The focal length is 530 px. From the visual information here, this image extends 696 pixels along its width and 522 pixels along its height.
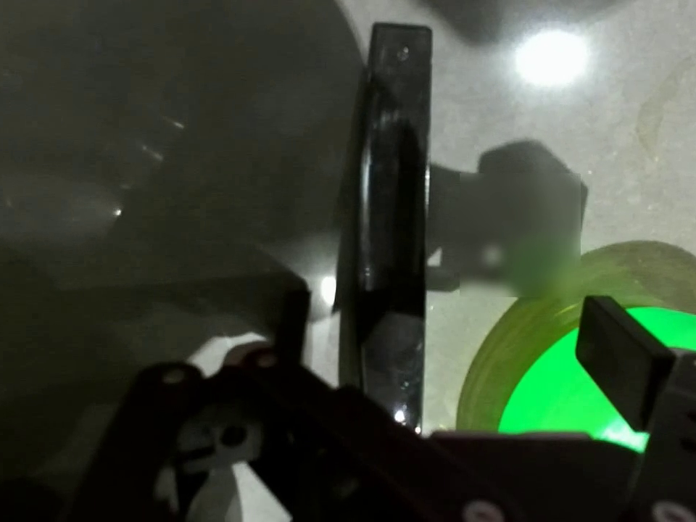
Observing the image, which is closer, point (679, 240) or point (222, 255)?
point (222, 255)

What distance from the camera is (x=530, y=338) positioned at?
0.191 metres

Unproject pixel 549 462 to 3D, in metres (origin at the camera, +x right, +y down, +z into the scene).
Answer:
(0.034, 0.034, 0.090)

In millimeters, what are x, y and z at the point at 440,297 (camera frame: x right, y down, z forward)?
(31, 12, 176)

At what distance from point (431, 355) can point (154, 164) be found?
0.354 ft

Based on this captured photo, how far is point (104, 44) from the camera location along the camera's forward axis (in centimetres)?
12.5

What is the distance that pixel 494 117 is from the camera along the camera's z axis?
15.8 cm

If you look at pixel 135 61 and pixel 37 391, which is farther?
pixel 37 391

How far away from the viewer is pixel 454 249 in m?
0.170

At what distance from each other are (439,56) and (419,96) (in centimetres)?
1.3

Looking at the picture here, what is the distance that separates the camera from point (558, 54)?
15.6 centimetres

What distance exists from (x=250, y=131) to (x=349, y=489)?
0.094 m

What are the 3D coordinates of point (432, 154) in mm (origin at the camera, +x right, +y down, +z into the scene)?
(25, -31, 157)

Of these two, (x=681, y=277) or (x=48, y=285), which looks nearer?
(x=48, y=285)

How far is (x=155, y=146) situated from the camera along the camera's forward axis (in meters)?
0.135

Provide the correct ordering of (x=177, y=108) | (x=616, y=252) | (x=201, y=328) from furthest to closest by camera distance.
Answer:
(x=616, y=252) → (x=201, y=328) → (x=177, y=108)

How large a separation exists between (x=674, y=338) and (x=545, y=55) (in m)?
0.104

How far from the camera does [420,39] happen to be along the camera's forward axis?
14.3cm

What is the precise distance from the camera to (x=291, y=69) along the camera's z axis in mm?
138

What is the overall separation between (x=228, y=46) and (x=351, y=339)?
0.306ft

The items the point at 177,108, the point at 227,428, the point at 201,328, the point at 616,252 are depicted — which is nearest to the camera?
the point at 227,428

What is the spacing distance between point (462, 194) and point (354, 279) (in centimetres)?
4.3

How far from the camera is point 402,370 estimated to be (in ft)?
0.529
